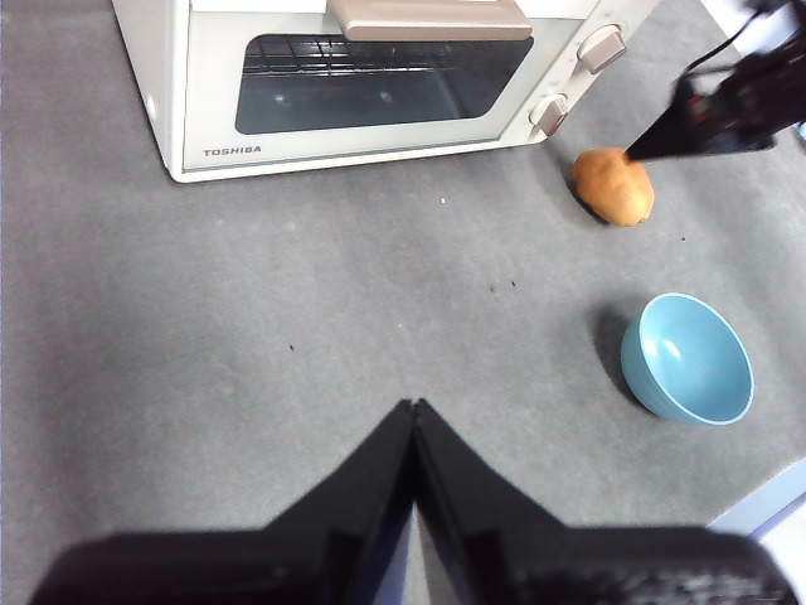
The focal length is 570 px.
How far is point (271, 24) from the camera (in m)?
0.320
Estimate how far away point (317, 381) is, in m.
0.416
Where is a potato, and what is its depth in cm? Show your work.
Location: (613, 185)
Endpoints: (577, 158), (650, 213)
Size in pixels = √((650 - 577)² + (213 - 158)²) = 91 px
Physical size ≈ 9.2 cm
Depth = focal length · physical size / size in pixels = 570 · 9.2 / 91 = 57.6 cm
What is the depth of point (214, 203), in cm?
45.0
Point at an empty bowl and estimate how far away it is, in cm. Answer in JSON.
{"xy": [689, 359], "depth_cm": 54.2}
